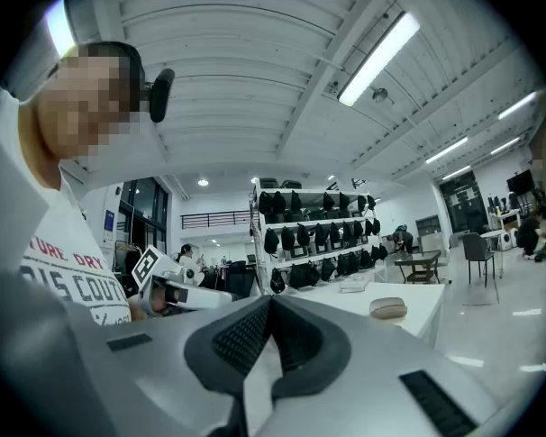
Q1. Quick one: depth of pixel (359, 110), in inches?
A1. Close to 60.0 in.

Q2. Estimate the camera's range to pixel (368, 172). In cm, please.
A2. About 313.3 cm.

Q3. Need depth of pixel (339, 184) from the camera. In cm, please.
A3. Depth: 272.1 cm.

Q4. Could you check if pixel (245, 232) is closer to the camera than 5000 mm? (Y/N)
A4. N

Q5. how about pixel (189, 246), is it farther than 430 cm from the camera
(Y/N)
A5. N

